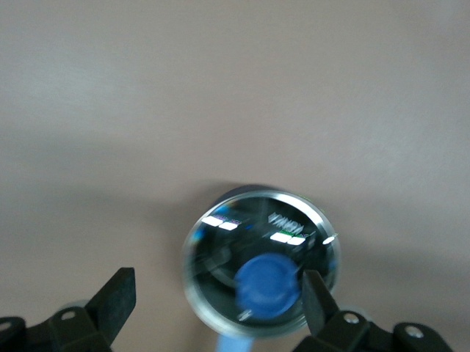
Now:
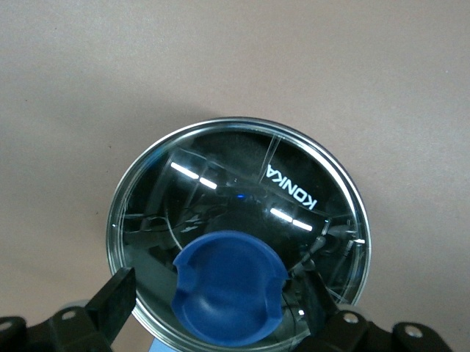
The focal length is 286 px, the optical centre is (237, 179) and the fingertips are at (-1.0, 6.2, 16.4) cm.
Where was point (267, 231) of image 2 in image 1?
[278, 250]
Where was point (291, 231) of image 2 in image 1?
[290, 247]
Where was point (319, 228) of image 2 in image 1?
[306, 241]
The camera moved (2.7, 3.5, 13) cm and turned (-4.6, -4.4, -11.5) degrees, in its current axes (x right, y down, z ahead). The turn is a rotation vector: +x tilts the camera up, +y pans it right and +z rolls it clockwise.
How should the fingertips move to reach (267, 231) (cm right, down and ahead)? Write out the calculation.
Same point in image 1: (278, 250)
Lens distortion: too large to triangulate
Depth ~ 21.1 cm
Right of the camera = (x - centre x) * depth / focal length = (267 - 237) * 21.1 / 286 = 2.2 cm
Down from the camera = (y - centre y) * depth / focal length = (231 - 179) * 21.1 / 286 = 3.8 cm
From the fingertips = (right, down, depth) - fingertips = (2.2, 3.8, 21.1) - (-1.0, 6.2, 16.4) = (3.2, -2.4, 4.7) cm
Between the fingers? no
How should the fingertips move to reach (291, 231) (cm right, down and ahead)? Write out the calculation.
Same point in image 1: (290, 247)
Lens distortion: small
With the camera's turn undone = (290, 247) rotated by (4.6, 4.4, 11.5) degrees = (299, 235)
Shift in x = 299 - 291 = 8 px, too small to triangulate
Depth ~ 20.4 cm
Right of the camera = (x - centre x) * depth / focal length = (291 - 237) * 20.4 / 286 = 3.9 cm
Down from the camera = (y - centre y) * depth / focal length = (231 - 179) * 20.4 / 286 = 3.7 cm
From the fingertips = (right, down, depth) - fingertips = (3.9, 3.7, 20.4) - (-1.0, 6.2, 16.4) = (4.9, -2.5, 4.0) cm
Between the fingers? no
